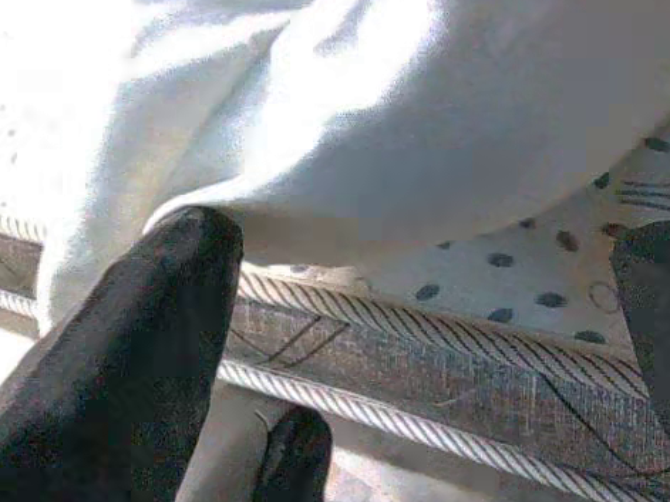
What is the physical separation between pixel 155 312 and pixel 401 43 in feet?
0.148

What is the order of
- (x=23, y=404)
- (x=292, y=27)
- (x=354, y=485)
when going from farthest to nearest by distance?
(x=354, y=485) > (x=292, y=27) > (x=23, y=404)

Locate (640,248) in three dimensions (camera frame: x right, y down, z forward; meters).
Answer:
(0.047, 0.000, 0.087)

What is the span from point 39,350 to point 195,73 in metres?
0.048

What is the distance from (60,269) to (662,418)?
0.346ft

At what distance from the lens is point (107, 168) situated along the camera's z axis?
103 millimetres

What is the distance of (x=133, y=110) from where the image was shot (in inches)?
3.77

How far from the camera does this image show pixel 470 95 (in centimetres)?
7.7

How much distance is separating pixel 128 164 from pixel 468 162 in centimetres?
5.8

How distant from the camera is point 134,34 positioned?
96 mm

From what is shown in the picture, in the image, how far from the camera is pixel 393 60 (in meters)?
0.074

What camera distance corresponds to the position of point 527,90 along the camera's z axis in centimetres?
7.8

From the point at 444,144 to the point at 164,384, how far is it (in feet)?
0.160

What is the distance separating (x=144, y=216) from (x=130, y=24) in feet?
0.106

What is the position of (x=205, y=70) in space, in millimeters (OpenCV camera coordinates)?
(-20, -28, 91)

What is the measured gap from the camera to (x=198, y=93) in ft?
0.308

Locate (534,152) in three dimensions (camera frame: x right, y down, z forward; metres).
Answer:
(0.031, -0.015, 0.086)

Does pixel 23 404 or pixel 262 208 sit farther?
pixel 262 208

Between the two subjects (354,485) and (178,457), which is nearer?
(178,457)

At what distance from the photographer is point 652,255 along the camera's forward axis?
0.275 feet

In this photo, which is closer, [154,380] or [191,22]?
[154,380]

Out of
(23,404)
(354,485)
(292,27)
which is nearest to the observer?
(23,404)

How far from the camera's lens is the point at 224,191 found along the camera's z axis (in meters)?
0.089
